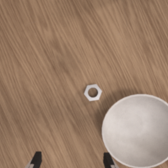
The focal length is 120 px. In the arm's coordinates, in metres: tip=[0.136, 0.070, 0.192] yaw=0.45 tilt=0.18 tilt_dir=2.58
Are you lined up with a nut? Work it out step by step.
Nut: pixel (98, 94)
Spot straight below the gripper: (78, 127)
Error right in the image ~ 0.041 m
Error up in the image ~ 0.076 m
Image right, in the arm's axes = (cos(yaw), sin(yaw)) = (cos(0.45), sin(0.45)) = (0.900, 0.435)
Image up, in the arm's axes = (-sin(yaw), cos(yaw)) = (-0.435, 0.900)
Move = error right * image right + error up * image up = 0.041 * (0.900, 0.435) + 0.076 * (-0.435, 0.900) = (0.004, 0.086) m
New position = tip + move = (0.136, 0.070) + (0.004, 0.086) = (0.140, 0.156) m
Length of the move = sqrt(0.004**2 + 0.086**2) = 0.086 m
Lined up (within 0.02 m)? 0.086 >= 0.02, so no
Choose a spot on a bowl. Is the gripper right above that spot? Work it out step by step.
Bowl: pixel (141, 131)
Spot straight below the gripper: (78, 127)
Error right in the image ~ 0.135 m
Error up in the image ~ 0.000 m
Image right, in the arm's axes = (cos(yaw), sin(yaw)) = (cos(0.45), sin(0.45)) = (0.900, 0.435)
Image up, in the arm's axes = (-sin(yaw), cos(yaw)) = (-0.435, 0.900)
Move = error right * image right + error up * image up = 0.135 * (0.900, 0.435) + 0.000 * (-0.435, 0.900) = (0.122, 0.059) m
New position = tip + move = (0.136, 0.070) + (0.122, 0.059) = (0.258, 0.129) m
Length of the move = sqrt(0.122**2 + 0.059**2) = 0.136 m
Lined up (within 0.02 m)? 0.136 >= 0.02, so no
